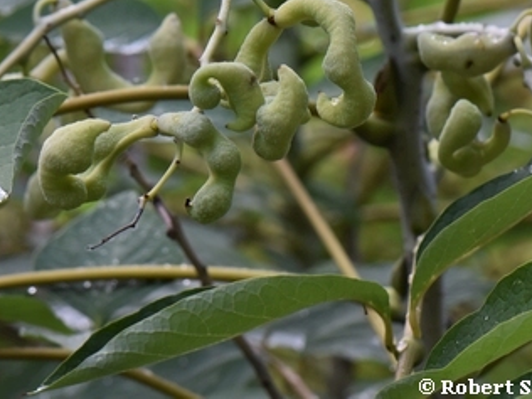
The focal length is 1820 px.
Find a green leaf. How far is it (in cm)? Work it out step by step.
Position in the image: (204, 320)
Edges: (42, 384), (379, 287)
Span in the image = sqrt((379 - 42)^2 + (384 - 287)^2) = 351 px
Real span: about 11.1 cm
Depth = focal length * real span / span in the image = 1820 * 11.1 / 351 = 57.6 cm
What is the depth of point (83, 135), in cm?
55.6
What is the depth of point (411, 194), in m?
0.69
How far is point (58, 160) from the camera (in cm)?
55.5
